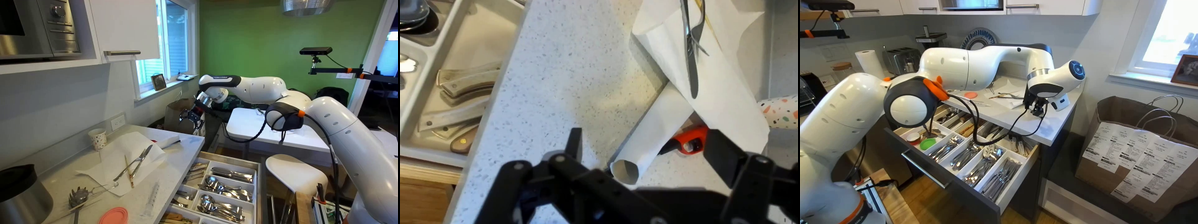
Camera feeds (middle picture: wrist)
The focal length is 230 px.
Is the speckled pale kitchen counter @ (x=549, y=68) nearer the camera than the white paper sheet @ (x=726, y=90), or is it the reverse?
Answer: The speckled pale kitchen counter.
Is the distance from the camera to the empty kitchen paper roll @ (x=658, y=124) greater than the distance to the surface at (x=550, y=26)? Yes or no?
Answer: Yes.
Give me the range from the camera to the surface at (x=503, y=68). Answer in mm.
Answer: About 226 millimeters.
Please give distance of the surface at (x=503, y=68) from the speckled pale kitchen counter @ (x=549, y=68). Answer in mm.
Answer: About 45 millimeters.
